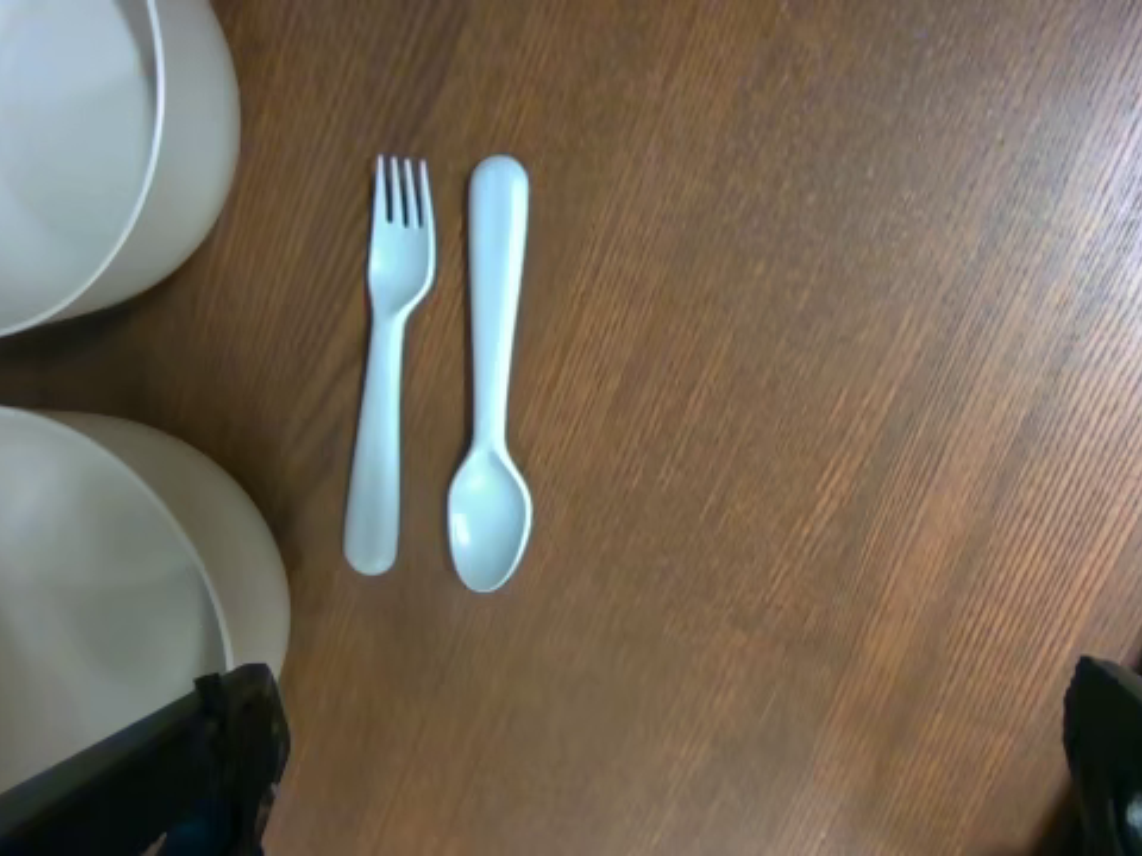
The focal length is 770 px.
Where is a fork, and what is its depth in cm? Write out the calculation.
Pixel: (400, 272)
Edge pixels: (374, 574), (410, 160)
Size in pixels = sqrt((410 - 374)^2 + (574 - 160)^2) = 416 px
True size ≈ 16.2 cm
Distance from the camera = focal length * true size / size in pixels = 770 * 16.2 / 416 = 30.0 cm
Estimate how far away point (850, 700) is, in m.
0.30
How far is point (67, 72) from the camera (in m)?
0.30
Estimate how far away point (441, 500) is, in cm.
30.7
